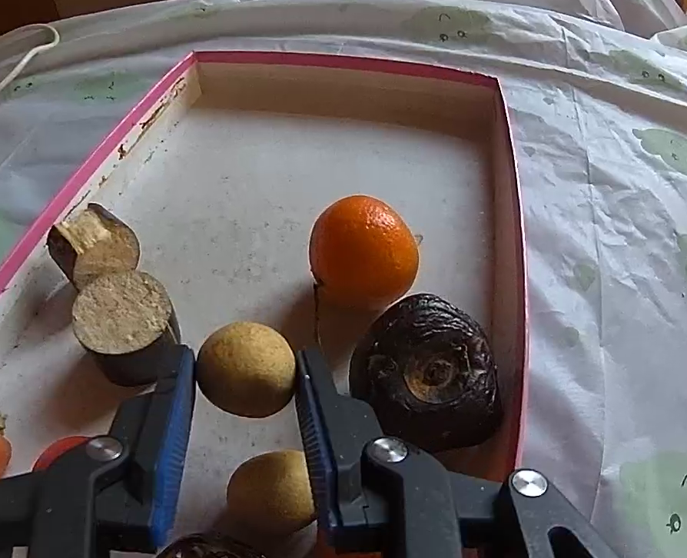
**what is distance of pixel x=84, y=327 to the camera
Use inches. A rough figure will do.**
5

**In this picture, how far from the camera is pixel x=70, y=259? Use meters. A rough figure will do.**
0.16

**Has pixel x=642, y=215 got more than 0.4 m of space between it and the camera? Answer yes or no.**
No

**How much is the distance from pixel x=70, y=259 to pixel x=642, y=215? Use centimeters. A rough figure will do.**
27

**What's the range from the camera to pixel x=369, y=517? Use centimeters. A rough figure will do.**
7

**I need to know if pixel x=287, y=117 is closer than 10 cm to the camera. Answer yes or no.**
No

